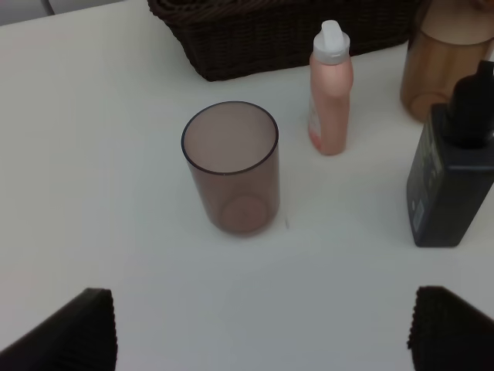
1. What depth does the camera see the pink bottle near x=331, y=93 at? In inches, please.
approximately 15.1 inches
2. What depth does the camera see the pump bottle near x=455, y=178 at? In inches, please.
approximately 12.0 inches
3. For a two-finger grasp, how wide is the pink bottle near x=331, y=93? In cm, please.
approximately 3.3 centimetres
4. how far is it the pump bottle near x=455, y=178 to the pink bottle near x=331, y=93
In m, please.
approximately 0.124 metres
